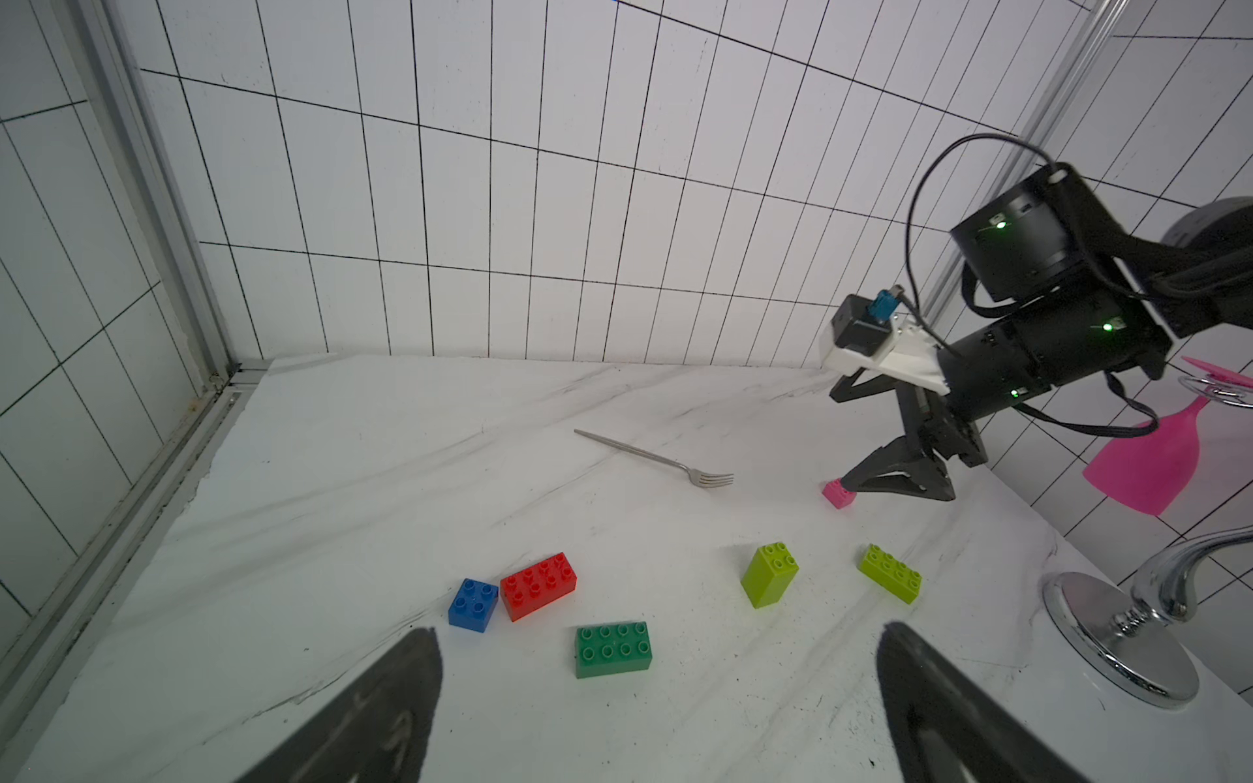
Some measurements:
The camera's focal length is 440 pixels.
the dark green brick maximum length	6.5 cm.
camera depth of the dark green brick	37.1 cm.
